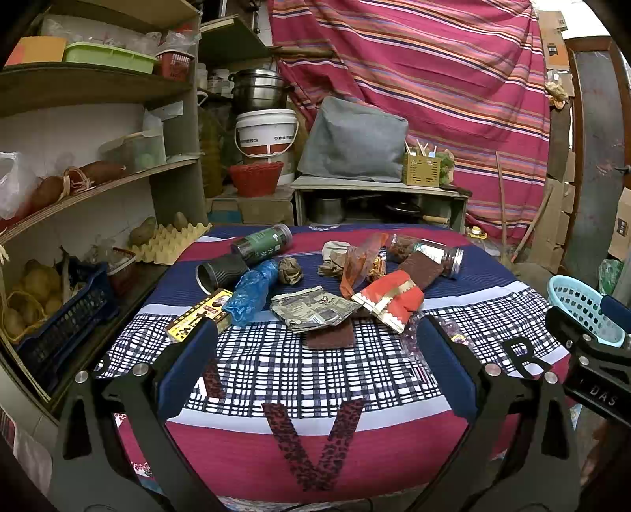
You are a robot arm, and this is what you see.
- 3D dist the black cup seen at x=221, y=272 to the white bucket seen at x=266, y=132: 32.9 in
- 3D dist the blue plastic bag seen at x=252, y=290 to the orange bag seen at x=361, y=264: 6.5 in
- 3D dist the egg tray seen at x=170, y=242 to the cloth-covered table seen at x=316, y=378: 28.1 in
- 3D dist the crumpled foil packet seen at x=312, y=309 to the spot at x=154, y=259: 23.9 in
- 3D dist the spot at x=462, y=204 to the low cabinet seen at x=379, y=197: 15.3 in
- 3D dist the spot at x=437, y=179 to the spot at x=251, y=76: 37.4 in
